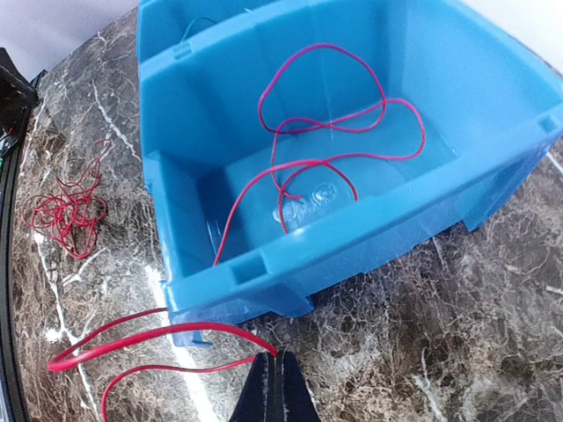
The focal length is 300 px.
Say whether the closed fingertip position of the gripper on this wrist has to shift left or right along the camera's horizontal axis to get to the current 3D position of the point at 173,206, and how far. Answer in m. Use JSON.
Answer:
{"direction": "left", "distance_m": 0.066}

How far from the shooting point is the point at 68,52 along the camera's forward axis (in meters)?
0.582

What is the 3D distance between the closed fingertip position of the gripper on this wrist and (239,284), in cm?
3.1

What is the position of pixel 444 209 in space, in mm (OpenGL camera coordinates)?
(90, 1, -140)

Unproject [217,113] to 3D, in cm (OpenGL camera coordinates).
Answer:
(-3.9, 6.9, -20.4)

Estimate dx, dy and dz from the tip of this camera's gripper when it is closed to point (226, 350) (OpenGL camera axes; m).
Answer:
(-0.033, -0.044, -0.098)

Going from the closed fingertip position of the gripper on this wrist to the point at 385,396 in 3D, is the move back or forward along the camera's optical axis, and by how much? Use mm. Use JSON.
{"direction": "forward", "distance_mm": 61}

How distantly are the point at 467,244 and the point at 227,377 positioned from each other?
0.621 ft

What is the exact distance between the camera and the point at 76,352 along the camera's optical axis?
216 mm

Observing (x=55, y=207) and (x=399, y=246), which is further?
(x=55, y=207)

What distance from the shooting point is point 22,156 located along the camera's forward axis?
0.399 meters

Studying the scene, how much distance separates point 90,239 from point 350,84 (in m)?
0.283

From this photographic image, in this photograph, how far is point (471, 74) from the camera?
14.5 cm

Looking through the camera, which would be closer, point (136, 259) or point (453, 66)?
point (453, 66)

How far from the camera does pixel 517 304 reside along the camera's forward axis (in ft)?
0.499

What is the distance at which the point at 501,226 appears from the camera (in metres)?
0.177

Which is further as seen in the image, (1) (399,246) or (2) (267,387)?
(1) (399,246)

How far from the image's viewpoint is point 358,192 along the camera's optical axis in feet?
0.702

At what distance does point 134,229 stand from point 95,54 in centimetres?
47.0

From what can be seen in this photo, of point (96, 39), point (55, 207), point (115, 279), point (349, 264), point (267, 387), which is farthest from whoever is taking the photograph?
point (96, 39)

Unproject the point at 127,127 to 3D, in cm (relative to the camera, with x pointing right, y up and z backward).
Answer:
(-17.7, 10.3, -32.7)

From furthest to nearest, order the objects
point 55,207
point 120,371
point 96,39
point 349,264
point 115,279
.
point 96,39
point 55,207
point 115,279
point 120,371
point 349,264

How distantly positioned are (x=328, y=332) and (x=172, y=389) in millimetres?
121

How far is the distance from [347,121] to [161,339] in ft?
0.759

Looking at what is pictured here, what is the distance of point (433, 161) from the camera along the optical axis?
0.683 ft

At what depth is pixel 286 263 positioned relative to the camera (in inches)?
3.63

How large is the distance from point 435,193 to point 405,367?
129 millimetres
